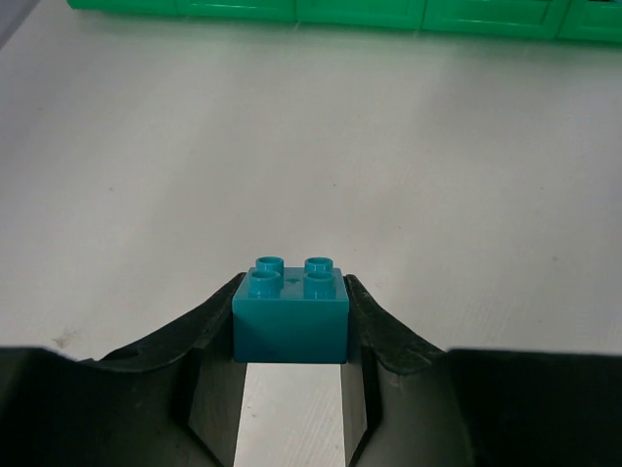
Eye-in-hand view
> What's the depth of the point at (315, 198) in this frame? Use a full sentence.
Relative to the camera, the point at (315, 198) sits at a depth of 0.345 meters.
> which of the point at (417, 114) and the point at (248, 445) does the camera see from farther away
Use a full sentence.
Of the two, the point at (417, 114) and the point at (248, 445), the farther is the point at (417, 114).
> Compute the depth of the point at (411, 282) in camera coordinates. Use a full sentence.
In camera coordinates, the point at (411, 282) has a depth of 0.318 meters.
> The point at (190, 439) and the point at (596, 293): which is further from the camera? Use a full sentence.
Given the point at (190, 439) and the point at (596, 293), the farther one from the lens is the point at (596, 293).
